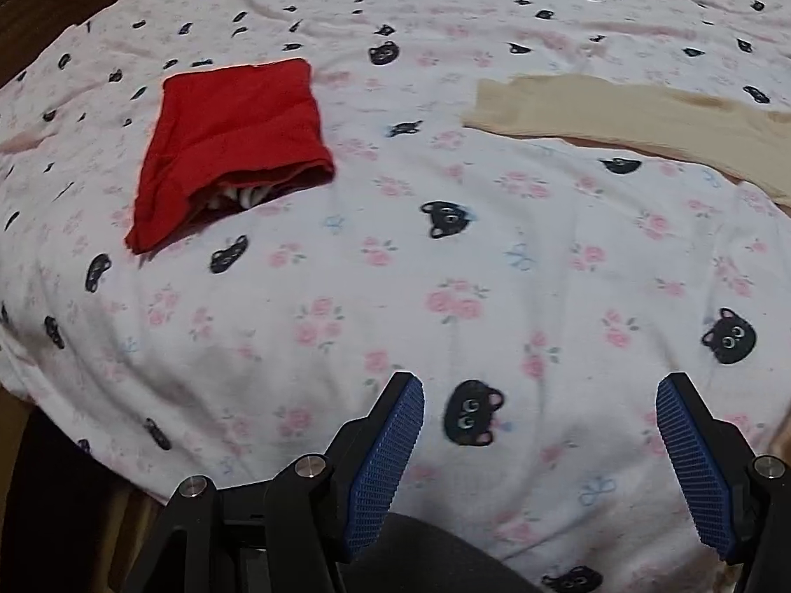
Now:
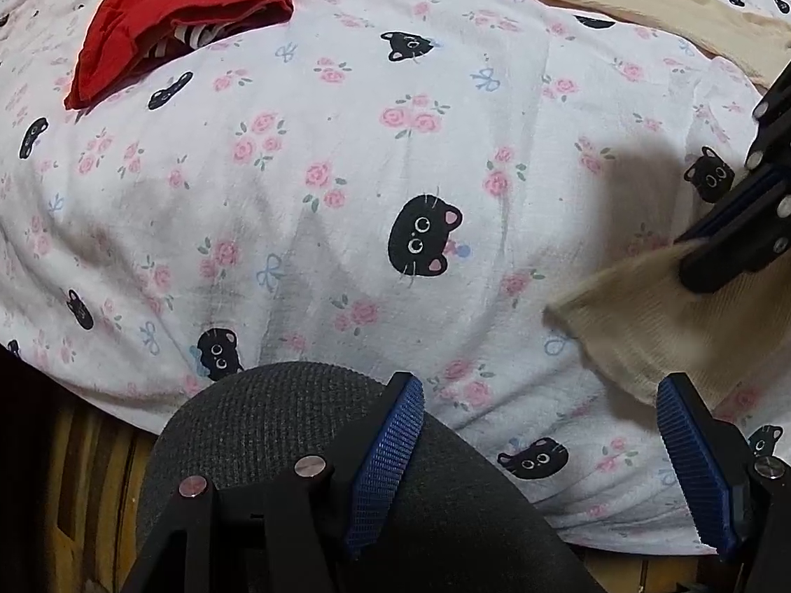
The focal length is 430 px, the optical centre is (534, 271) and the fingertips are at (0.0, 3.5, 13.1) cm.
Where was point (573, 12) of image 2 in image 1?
[600, 156]
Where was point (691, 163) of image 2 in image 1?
[709, 327]
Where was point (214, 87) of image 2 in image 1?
[271, 262]
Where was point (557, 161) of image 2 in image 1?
[586, 340]
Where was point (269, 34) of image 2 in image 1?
[316, 199]
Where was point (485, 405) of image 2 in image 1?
[530, 541]
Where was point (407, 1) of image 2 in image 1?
[441, 162]
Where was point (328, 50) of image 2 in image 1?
[373, 228]
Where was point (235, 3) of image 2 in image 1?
[280, 167]
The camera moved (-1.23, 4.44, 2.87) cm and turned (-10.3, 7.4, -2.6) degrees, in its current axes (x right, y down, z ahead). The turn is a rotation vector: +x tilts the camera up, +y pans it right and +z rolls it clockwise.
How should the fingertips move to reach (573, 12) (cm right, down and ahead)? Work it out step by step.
Match in image 1: (600, 156)
Lens distortion: too large to triangulate
Estimated depth ~ 27.0 cm
Right of the camera ~ 2.8 cm
Down from the camera ~ -18.7 cm
From the fingertips = (right, down, depth) - fingertips = (2.8, -18.7, 27.0) - (0.0, 3.5, 13.1) = (2.8, -22.2, 13.9) cm
Between the fingers? no
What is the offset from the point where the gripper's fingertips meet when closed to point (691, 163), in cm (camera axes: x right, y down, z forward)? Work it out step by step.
Match in image 1: (709, 327)
Lens distortion: too large to triangulate
Estimated depth ~ 19.0 cm
Right of the camera ~ 7.4 cm
Down from the camera ~ -5.1 cm
From the fingertips = (right, down, depth) - fingertips = (7.4, -5.1, 19.0) - (0.0, 3.5, 13.1) = (7.4, -8.6, 5.9) cm
Between the fingers? no
